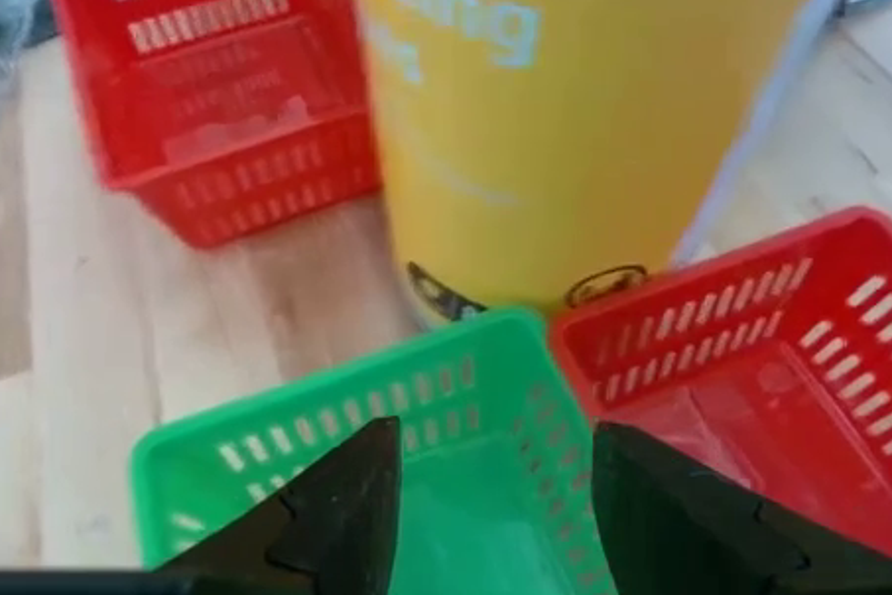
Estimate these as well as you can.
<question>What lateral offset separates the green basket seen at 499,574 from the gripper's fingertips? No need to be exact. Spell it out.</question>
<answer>right by one centimetre</answer>
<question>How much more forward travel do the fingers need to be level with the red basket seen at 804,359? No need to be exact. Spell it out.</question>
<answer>eleven centimetres</answer>
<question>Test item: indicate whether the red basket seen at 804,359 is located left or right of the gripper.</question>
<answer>right</answer>
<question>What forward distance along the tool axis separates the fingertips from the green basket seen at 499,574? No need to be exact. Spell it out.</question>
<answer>six centimetres</answer>
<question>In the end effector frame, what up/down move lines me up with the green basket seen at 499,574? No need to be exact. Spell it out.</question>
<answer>down by eight centimetres</answer>
